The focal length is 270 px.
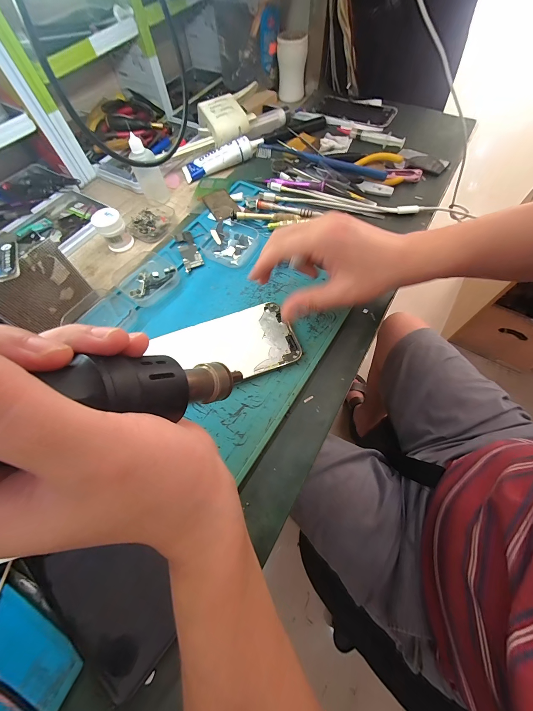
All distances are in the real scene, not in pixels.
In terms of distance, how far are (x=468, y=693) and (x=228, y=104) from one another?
796mm

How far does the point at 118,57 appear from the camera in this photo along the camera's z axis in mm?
449

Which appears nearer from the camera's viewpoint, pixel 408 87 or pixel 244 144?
pixel 244 144

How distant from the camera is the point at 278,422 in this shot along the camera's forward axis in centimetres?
24.5

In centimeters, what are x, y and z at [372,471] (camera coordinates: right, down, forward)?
(17.3, 19.0, 43.8)

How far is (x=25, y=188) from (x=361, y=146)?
54.1 centimetres

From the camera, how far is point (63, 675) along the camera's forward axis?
0.175 metres

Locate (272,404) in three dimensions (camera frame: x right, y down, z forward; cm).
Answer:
(0.6, 4.6, 25.3)

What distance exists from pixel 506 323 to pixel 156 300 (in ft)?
3.675

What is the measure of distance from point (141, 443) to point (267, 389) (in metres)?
0.176

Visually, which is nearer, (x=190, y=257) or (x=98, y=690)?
(x=98, y=690)

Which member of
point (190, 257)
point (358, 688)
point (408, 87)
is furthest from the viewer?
point (358, 688)

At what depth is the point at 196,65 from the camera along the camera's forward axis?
0.579 meters

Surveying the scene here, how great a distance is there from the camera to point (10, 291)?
238 millimetres

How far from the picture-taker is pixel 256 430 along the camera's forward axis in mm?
244

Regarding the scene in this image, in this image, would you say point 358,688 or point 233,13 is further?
point 358,688

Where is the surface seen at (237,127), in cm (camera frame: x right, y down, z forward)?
(-4.4, -35.5, 41.7)

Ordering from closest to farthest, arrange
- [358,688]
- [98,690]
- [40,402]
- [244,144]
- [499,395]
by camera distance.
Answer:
[40,402] → [98,690] → [244,144] → [499,395] → [358,688]

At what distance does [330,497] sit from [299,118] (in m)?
0.647

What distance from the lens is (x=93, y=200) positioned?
39.7 centimetres

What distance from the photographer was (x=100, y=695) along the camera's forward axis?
0.539 ft

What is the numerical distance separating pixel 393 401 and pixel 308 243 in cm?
45.3

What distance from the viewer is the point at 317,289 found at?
234mm
